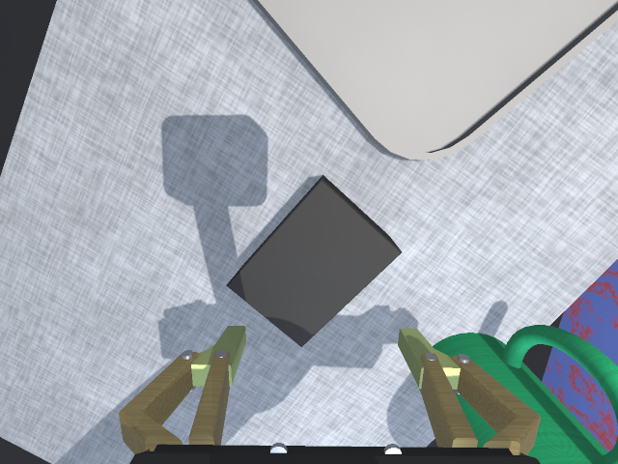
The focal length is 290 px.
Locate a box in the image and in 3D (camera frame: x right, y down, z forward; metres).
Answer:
(314, 263), at (0.003, 0.017, 0.156)

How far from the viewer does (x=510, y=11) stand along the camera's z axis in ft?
0.488

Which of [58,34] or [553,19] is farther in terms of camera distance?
[58,34]

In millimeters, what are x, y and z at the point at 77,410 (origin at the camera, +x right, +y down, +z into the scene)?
(-193, 149, 240)

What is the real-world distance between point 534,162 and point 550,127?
0.067ft

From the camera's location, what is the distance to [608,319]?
50.1 cm

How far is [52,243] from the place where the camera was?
0.204 m

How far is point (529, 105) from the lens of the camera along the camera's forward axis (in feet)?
0.529

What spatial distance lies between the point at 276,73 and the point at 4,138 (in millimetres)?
184

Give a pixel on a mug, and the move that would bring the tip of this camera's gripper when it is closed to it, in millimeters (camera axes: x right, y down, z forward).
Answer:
[556,420], offset (106, 29, -26)

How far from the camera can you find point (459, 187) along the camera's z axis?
0.175 meters

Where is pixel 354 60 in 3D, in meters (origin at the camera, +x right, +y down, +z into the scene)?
(0.025, -0.095, 0.159)

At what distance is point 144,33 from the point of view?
6.54 inches

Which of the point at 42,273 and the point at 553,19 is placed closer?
the point at 553,19

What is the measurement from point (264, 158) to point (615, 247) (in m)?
0.223

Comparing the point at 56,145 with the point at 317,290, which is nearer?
the point at 317,290

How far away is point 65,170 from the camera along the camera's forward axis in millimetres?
190

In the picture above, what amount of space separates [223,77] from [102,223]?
12.8cm

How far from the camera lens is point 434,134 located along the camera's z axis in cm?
16.6
